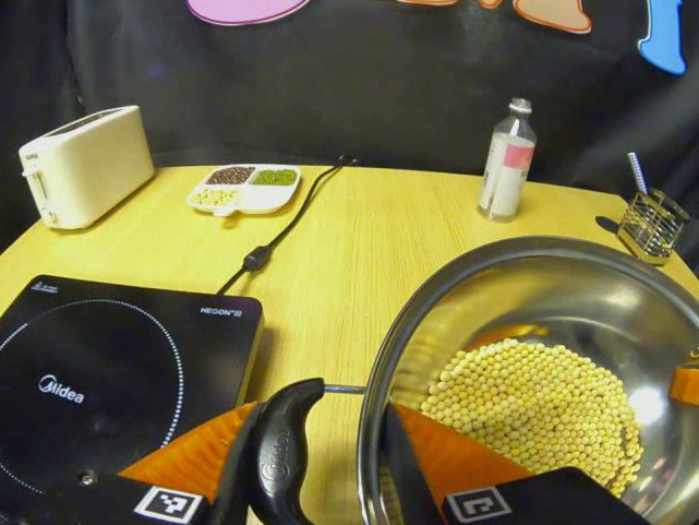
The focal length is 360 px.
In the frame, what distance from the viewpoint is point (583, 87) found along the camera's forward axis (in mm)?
416

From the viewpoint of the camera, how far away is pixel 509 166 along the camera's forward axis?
15.24 inches

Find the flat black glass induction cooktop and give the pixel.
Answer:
(97, 385)

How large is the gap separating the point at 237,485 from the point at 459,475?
2.51 inches

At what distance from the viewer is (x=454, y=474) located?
0.260 feet

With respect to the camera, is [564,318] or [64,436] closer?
[64,436]

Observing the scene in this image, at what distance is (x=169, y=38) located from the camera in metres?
0.452

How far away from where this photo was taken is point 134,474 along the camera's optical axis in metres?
0.067

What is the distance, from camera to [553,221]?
1.469ft

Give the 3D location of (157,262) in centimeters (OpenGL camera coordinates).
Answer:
(-22.1, 0.0, -35.8)

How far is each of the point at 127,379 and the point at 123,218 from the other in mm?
366

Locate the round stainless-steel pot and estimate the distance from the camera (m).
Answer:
(555, 298), 0.194 m

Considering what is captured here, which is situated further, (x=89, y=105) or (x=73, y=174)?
(x=89, y=105)

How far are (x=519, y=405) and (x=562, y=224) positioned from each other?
0.383 meters

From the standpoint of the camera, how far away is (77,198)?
37.6 cm

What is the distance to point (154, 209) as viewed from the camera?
46.2 cm

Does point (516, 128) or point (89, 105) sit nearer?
point (516, 128)

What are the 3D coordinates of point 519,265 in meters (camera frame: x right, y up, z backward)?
(0.093, -0.002, -0.175)

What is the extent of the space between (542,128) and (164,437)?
66.7cm
